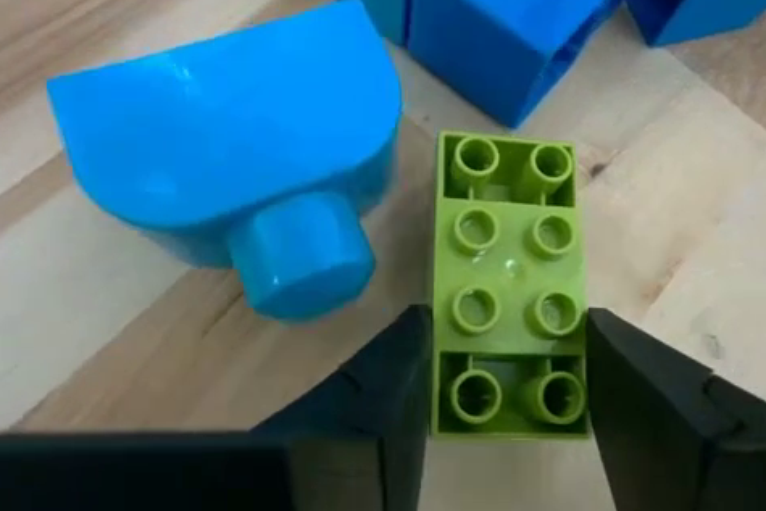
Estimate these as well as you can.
Question: The green studded brick — how wide is it in reality?
A. 3.0 cm
B. 5.6 cm
C. 10.5 cm
D. 19.5 cm
Answer: A

Question: how long is the green studded brick actually, not in the image
A. 8.8 cm
B. 12.9 cm
C. 6.0 cm
D. 4.1 cm
Answer: C

Question: Let me know the depth of the green studded brick.
A. 2.4 cm
B. 10.3 cm
C. 3.9 cm
D. 6.3 cm
Answer: B

